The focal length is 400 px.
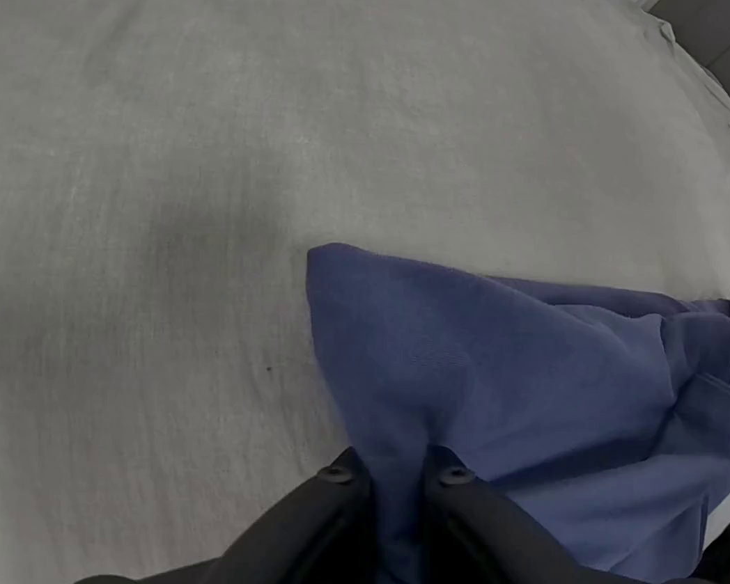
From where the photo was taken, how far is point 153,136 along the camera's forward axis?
0.129 metres

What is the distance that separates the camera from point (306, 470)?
110mm

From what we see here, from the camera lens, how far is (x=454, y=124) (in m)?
0.190

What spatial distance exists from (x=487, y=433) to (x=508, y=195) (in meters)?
0.121

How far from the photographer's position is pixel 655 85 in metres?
0.399

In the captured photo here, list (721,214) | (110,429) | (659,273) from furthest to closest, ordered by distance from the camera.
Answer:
1. (721,214)
2. (659,273)
3. (110,429)

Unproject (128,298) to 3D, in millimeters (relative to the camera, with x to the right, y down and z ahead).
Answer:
(-73, 2, 109)

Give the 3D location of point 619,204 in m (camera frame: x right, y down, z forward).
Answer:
(0.176, -0.061, 0.231)

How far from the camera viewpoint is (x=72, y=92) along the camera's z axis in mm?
121

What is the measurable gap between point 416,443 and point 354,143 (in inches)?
4.76

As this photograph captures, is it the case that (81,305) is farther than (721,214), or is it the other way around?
(721,214)

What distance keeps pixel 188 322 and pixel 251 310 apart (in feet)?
0.066

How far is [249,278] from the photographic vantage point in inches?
4.93

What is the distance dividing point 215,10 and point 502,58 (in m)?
0.197

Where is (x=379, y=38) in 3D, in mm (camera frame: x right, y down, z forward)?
(6, -145, 196)

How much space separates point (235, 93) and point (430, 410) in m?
0.144

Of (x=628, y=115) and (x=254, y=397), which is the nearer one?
(x=254, y=397)

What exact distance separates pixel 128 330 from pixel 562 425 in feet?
0.495

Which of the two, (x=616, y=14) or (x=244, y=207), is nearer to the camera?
(x=244, y=207)

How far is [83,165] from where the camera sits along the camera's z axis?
0.378 ft

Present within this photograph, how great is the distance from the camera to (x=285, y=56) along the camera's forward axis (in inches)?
6.52

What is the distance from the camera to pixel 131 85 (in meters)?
0.132

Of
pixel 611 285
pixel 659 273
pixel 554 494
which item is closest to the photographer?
pixel 554 494
